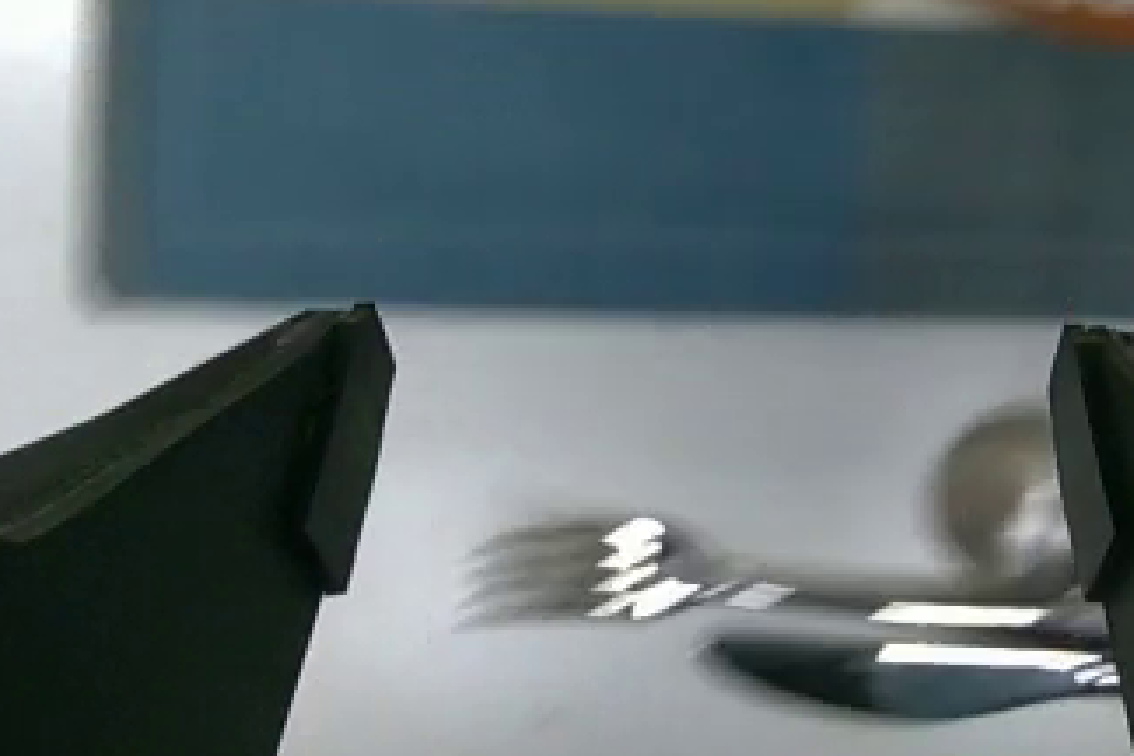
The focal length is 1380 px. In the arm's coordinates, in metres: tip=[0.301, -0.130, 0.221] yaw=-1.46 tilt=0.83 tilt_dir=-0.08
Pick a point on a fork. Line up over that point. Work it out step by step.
Fork: pixel (621, 568)
Going straight down, the gripper lands at: (586, 205)
Gap right in the picture ≈ 0.009 m
Gap up in the picture ≈ -0.098 m
Picture right, in the arm's axes = (cos(yaw), sin(yaw)) = (cos(-1.46), sin(-1.46)) = (0.111, -0.994)
Picture up, in the arm's axes = (-sin(yaw), cos(yaw)) = (0.994, 0.111)
Move = gap right * picture right + gap up * picture up = 0.009 * (0.111, -0.994) + (-0.098) * (0.994, 0.111) = (-0.096, -0.020) m
Goal = tip + move = (0.301, -0.130) + (-0.096, -0.020) = (0.205, -0.150) m
Distance to move = sqrt((-0.096)^2 + (-0.020)^2) = 0.098 m
Lined up already (within 0.02 m)? 0.098 >= 0.02, so no
